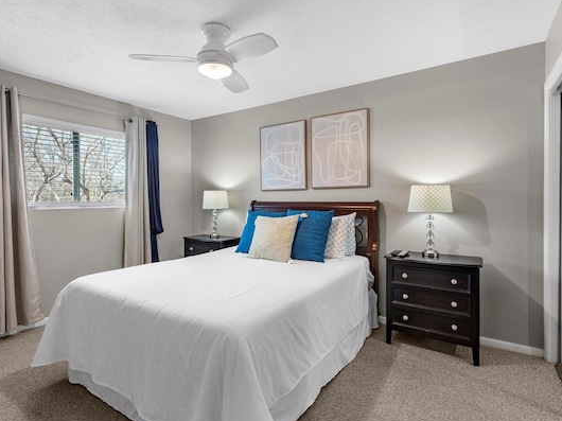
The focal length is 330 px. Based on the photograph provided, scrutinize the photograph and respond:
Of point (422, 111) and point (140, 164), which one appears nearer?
point (422, 111)

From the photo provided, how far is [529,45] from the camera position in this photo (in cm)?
272

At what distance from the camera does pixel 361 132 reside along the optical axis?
3.50 m

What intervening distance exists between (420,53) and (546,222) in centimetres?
167

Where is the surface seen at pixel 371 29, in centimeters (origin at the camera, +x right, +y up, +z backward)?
(66, 134, -239)

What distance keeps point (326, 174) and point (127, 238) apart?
8.35 ft

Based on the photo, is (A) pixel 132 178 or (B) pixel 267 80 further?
(A) pixel 132 178

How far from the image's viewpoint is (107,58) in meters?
2.77

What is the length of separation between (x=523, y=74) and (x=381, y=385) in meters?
2.69

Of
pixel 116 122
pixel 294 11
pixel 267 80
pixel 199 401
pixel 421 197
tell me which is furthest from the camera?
pixel 116 122

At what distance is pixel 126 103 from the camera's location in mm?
4036

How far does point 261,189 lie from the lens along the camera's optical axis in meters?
4.31

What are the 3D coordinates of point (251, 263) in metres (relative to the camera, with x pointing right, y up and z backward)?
(-0.27, -0.47, -2.91)

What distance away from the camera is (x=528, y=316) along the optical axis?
2.82 metres

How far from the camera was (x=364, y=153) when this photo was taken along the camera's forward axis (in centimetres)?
349

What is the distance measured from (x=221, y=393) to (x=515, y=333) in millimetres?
2638

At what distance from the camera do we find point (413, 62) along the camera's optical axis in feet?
9.82

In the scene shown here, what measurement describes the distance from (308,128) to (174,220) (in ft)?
7.73

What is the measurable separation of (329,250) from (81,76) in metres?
3.03

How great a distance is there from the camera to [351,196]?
11.9ft

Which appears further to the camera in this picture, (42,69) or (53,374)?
(42,69)

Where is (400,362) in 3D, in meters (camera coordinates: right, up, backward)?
(0.92, -1.18, -2.65)

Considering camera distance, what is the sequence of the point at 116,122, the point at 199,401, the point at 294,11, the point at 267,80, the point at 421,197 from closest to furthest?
the point at 199,401 < the point at 294,11 < the point at 421,197 < the point at 267,80 < the point at 116,122
